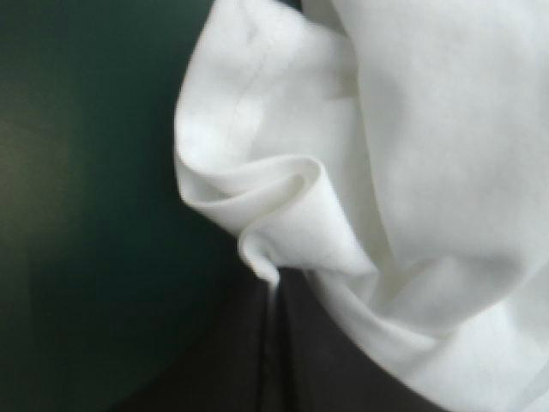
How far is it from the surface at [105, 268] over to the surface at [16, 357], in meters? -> Roughly 0.034 m.
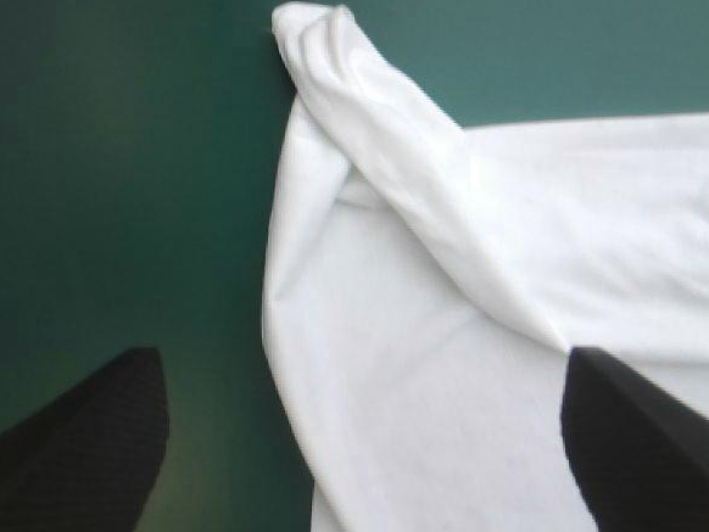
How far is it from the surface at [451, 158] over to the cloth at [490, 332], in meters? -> Roughly 0.095 m.
